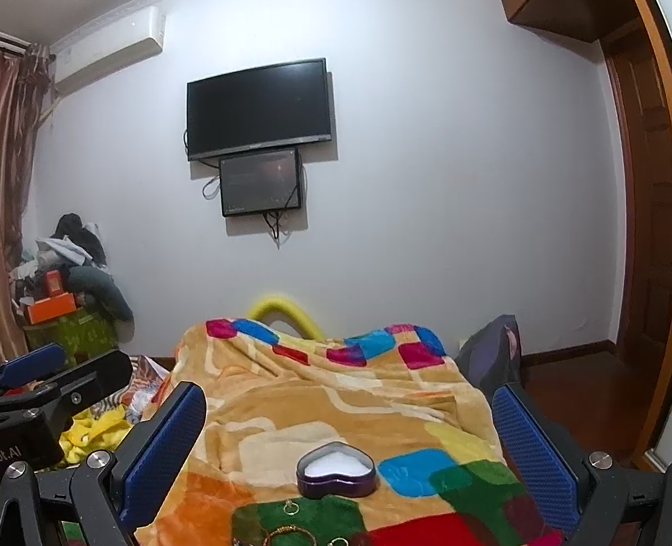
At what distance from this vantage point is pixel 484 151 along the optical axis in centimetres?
153.1

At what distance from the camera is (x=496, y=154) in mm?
1530

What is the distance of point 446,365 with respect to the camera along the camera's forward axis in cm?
83.5

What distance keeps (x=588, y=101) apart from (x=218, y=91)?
6.772 ft

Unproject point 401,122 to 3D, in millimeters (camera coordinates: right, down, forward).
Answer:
(312, -729, 1526)

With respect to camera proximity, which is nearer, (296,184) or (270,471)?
(270,471)

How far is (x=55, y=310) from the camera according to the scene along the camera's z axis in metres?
1.261

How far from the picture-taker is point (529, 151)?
1517 mm

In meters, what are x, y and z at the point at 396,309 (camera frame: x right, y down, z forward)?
(0.298, 0.181, 1.681)

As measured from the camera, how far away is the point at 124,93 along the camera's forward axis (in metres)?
1.528

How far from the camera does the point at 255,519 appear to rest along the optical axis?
0.317m

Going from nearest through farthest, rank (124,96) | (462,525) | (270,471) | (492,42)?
(462,525), (270,471), (492,42), (124,96)

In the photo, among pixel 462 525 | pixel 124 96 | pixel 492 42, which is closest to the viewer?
pixel 462 525

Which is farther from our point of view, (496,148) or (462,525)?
(496,148)

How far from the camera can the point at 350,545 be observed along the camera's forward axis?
0.275 m

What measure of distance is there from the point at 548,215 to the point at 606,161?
596 mm

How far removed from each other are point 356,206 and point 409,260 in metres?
0.360

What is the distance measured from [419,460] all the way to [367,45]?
1765mm

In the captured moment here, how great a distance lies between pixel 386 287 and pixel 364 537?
141.3 centimetres

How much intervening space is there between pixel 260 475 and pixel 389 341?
2.003 ft

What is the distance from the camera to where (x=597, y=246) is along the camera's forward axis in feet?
5.201

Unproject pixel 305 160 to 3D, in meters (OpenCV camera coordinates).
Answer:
(-0.145, -0.538, 1.576)

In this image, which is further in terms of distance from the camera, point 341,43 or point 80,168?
point 80,168
